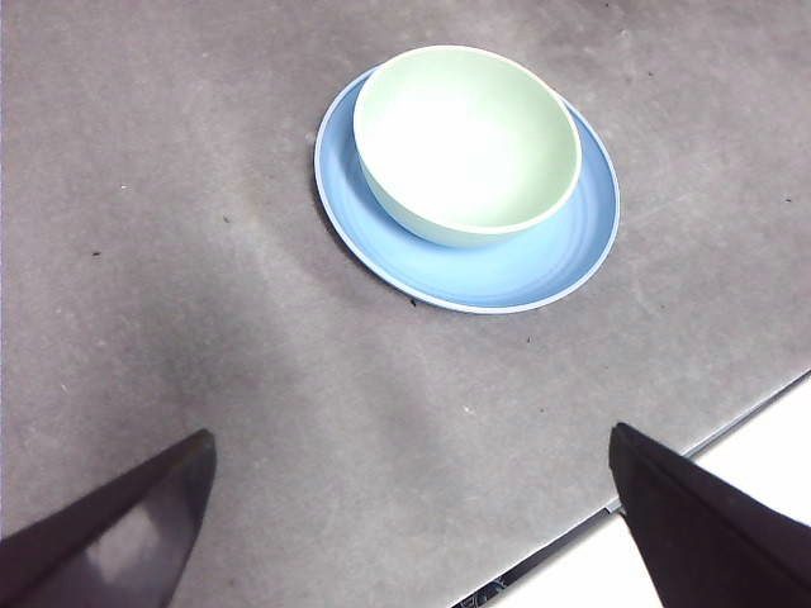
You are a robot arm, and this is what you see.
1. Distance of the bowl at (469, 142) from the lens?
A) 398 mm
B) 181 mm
A)
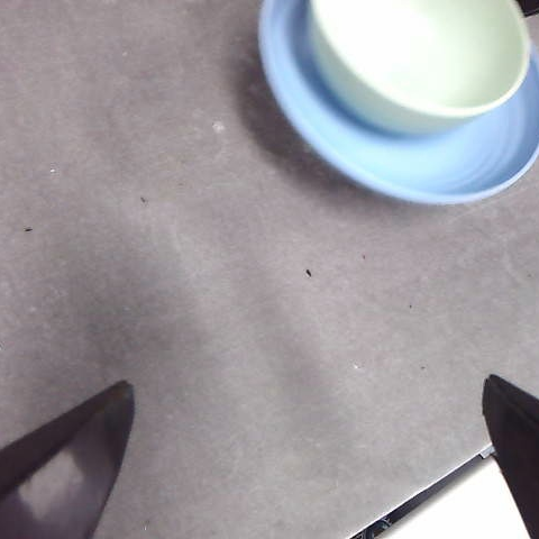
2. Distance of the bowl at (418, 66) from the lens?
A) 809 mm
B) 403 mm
B)
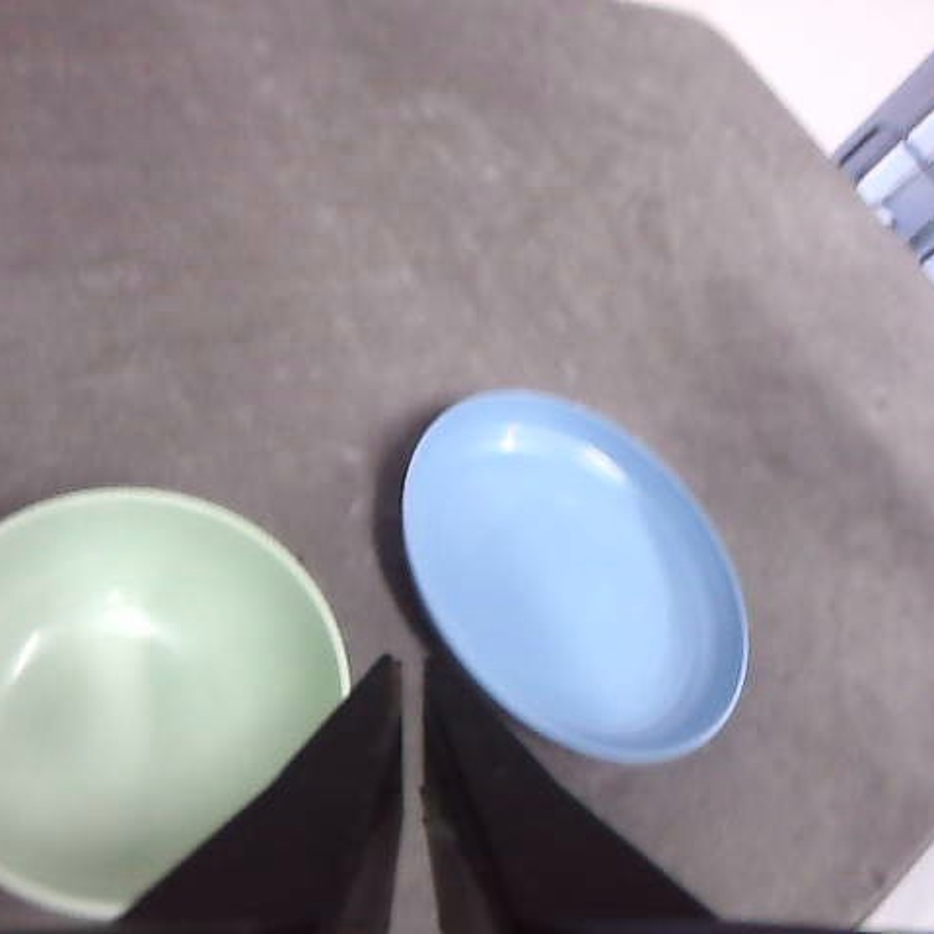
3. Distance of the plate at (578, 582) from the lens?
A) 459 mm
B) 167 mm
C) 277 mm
A)
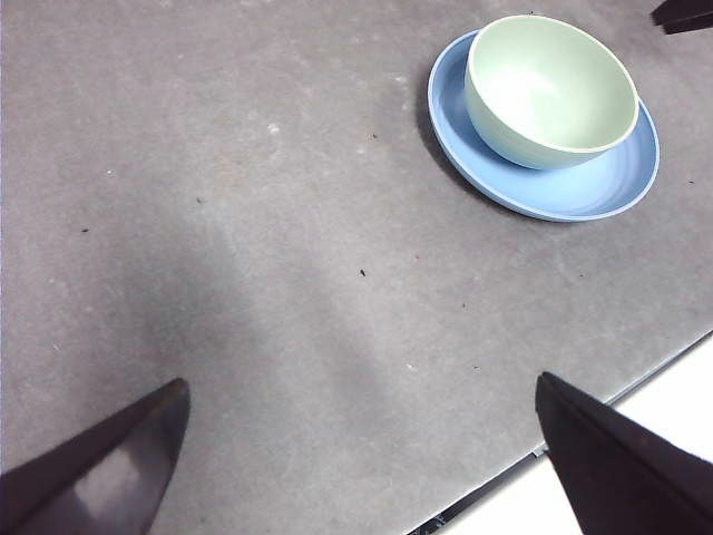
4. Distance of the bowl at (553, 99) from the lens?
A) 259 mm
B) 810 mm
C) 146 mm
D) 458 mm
D)
